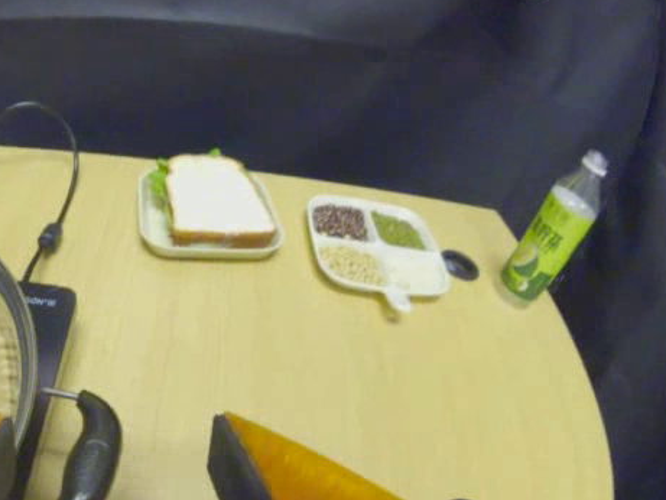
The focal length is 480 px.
the cooktop at <49, 315> depth from viewpoint: 27.0 centimetres.
camera range to the sandwich at <211, 204>: 46.3 centimetres.
point <312, 93> z distance from camera: 66.5 centimetres.
